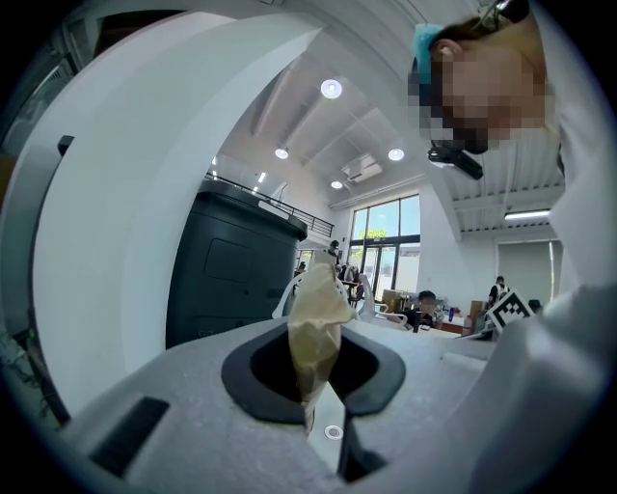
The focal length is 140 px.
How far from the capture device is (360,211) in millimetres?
6617

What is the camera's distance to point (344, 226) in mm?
6882

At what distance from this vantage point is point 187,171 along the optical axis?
228 mm

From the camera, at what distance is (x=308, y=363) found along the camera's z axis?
7.1cm

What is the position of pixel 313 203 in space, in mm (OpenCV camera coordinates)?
(198, -1904, 6644)

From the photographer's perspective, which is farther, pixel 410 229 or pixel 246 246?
pixel 410 229

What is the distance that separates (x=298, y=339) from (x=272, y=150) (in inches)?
259.34

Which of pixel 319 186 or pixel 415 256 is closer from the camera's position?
pixel 415 256

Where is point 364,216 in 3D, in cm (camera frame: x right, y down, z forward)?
(251.7, -124.3, 633.9)

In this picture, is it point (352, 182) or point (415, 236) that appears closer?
point (415, 236)

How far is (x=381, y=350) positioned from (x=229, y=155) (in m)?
6.386

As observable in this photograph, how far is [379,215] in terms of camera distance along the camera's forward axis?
19.006 ft

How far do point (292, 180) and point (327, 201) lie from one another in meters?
2.026

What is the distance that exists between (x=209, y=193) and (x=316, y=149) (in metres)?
6.028

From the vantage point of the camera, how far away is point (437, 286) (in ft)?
11.228

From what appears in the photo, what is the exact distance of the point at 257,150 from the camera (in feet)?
16.370

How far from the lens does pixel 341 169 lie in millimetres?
5638
